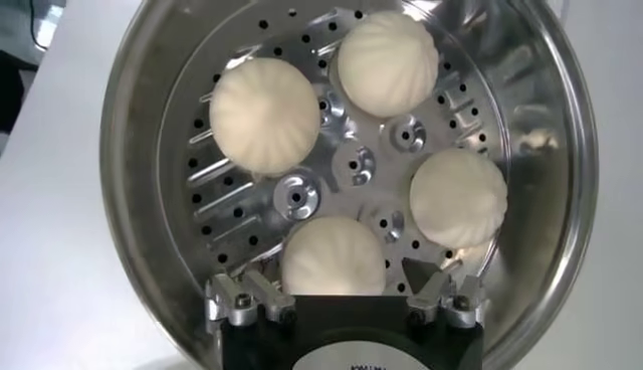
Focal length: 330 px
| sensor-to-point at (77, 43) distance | 35.6 centimeters |
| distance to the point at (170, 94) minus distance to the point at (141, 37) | 5.8 centimeters |
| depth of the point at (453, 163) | 24.1 centimeters |
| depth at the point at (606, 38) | 50.7 centimeters |
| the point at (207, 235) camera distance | 23.0 centimeters |
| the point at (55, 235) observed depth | 34.0 centimeters |
